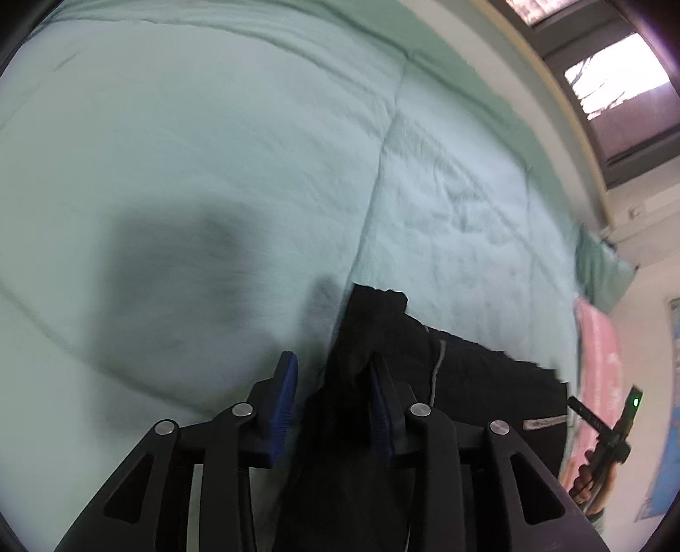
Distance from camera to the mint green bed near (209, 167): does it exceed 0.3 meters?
No
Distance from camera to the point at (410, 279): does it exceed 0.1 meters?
Yes
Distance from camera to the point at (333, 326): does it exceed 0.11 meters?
Yes
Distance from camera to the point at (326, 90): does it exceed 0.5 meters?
No
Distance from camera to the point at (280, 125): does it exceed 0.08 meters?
Yes
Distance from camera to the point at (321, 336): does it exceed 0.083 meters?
Yes
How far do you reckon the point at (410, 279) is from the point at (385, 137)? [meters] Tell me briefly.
Close to 0.144 meters.
